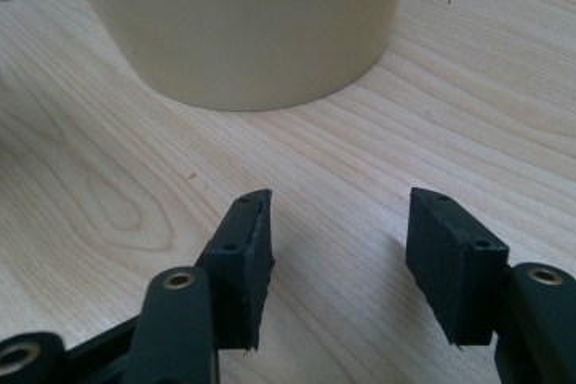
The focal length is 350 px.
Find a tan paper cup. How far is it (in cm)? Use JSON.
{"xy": [232, 55], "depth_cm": 11.9}
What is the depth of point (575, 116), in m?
0.141
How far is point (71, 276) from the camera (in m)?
0.107
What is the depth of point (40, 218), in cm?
11.7
